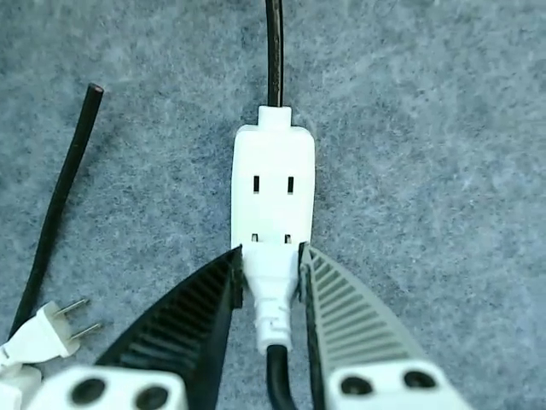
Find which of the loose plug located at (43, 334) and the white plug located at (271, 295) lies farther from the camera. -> The loose plug
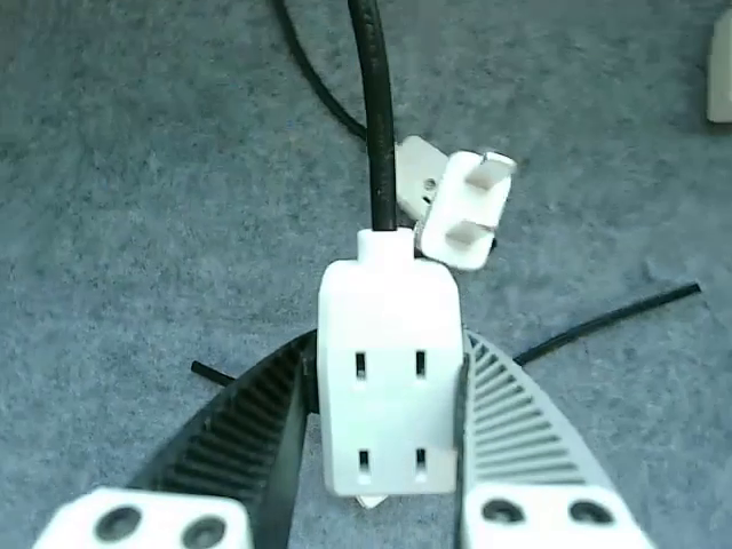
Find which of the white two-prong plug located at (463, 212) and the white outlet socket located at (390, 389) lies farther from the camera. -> The white two-prong plug
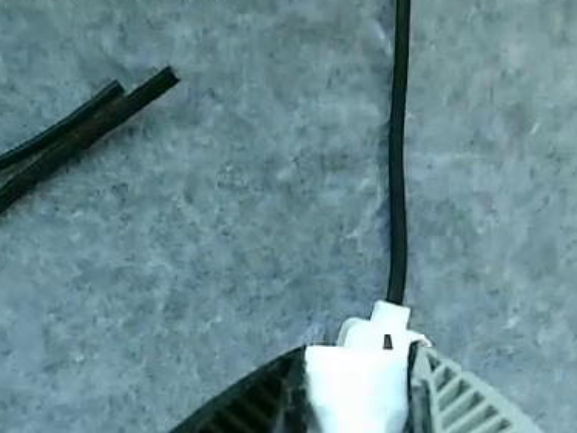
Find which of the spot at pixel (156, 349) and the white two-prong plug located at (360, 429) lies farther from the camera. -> The spot at pixel (156, 349)
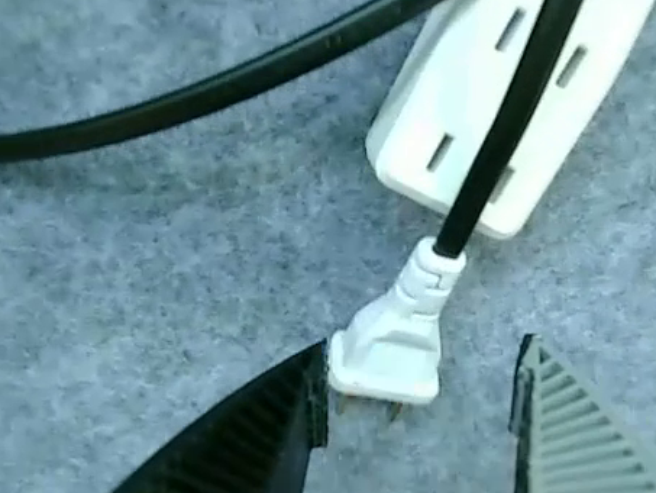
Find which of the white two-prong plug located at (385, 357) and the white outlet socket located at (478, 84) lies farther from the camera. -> The white two-prong plug
